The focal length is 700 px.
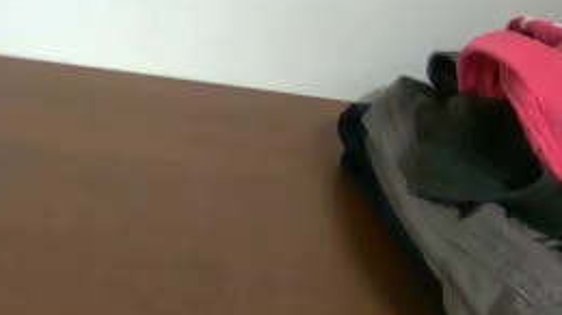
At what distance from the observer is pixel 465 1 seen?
59.9cm

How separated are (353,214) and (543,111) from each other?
150 millimetres

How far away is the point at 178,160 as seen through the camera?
497 millimetres

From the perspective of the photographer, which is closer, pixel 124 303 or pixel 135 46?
pixel 124 303

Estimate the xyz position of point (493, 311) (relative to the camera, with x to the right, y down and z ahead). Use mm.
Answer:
(93, 68, 318)

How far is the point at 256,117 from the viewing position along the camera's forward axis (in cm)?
57.7

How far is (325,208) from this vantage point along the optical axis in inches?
18.58

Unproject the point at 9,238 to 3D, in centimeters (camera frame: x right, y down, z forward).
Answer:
(-15.7, 4.7, 39.0)

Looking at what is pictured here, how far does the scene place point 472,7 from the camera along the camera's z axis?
0.60 meters

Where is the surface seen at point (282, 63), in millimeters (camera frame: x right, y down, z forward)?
(-1, -82, 623)

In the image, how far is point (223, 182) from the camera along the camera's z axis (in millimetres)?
483

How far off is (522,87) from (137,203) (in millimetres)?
234

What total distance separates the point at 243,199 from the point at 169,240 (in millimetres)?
71

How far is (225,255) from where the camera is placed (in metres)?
0.41

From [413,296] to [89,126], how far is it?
0.27 m

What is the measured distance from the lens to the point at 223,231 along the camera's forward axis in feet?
1.41

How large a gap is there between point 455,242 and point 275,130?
0.23 meters

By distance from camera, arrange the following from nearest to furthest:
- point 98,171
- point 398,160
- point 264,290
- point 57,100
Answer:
point 264,290, point 398,160, point 98,171, point 57,100

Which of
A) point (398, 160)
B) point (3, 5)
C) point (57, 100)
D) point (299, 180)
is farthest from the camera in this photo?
point (3, 5)

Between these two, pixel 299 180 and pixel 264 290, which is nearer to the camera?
pixel 264 290

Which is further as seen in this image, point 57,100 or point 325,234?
point 57,100

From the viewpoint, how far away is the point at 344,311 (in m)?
0.38

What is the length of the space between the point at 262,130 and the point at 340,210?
0.382 ft
